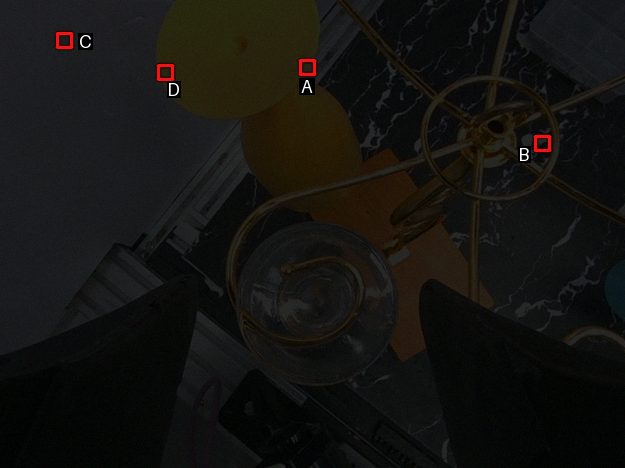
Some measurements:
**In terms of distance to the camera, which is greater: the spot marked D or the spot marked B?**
the spot marked B

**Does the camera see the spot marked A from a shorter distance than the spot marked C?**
yes

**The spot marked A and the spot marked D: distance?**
around 6.4 cm

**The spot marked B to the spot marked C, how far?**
around 49.3 cm

